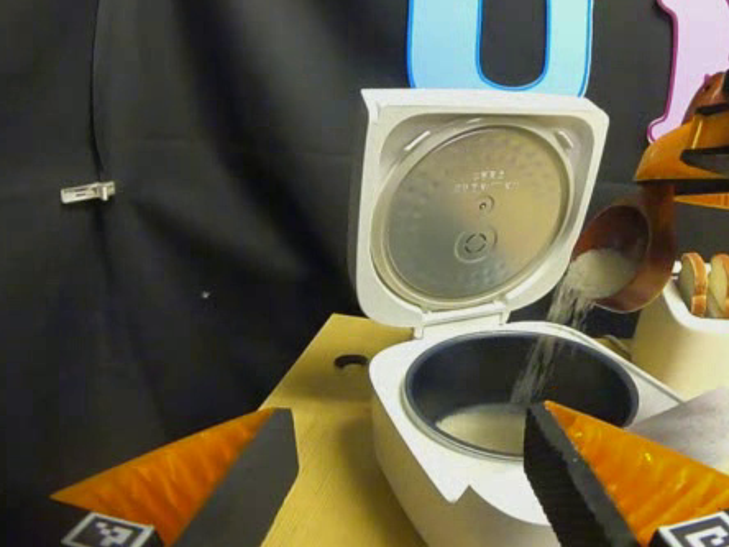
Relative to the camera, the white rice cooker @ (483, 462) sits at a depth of 14.0 in.
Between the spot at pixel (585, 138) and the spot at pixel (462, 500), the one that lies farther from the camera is the spot at pixel (585, 138).
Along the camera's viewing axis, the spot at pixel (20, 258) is 27.3 in out.
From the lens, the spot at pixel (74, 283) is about 31.8 in away.
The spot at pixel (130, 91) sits 30.6 in from the camera.
